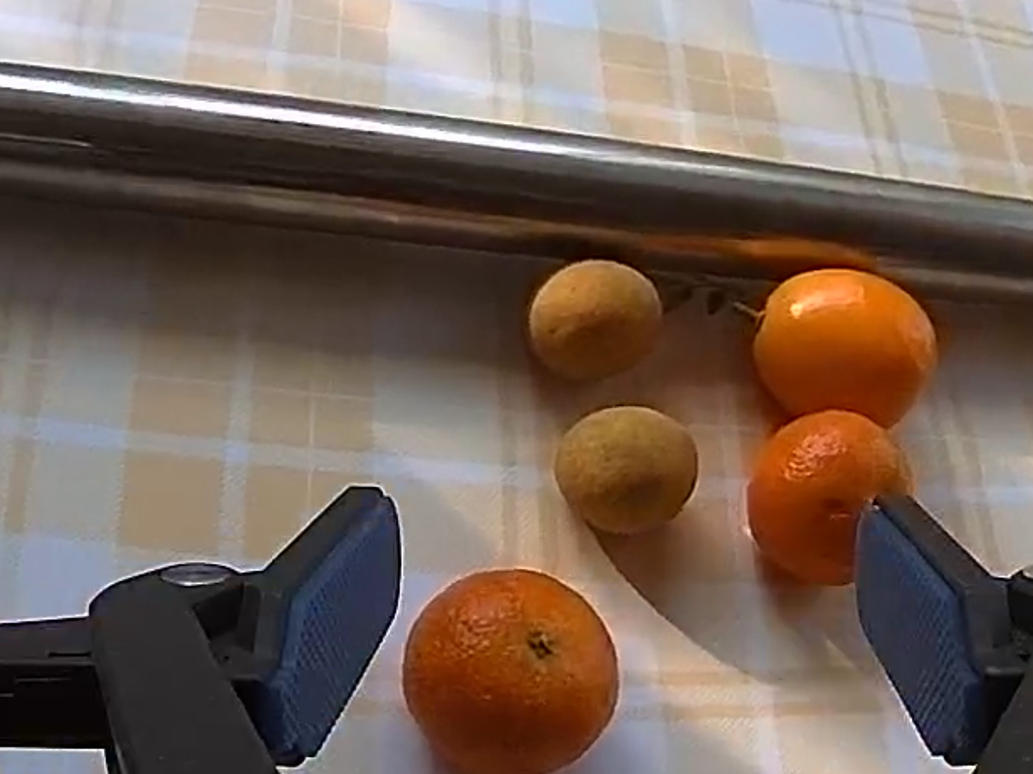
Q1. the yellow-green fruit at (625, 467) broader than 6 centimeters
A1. no

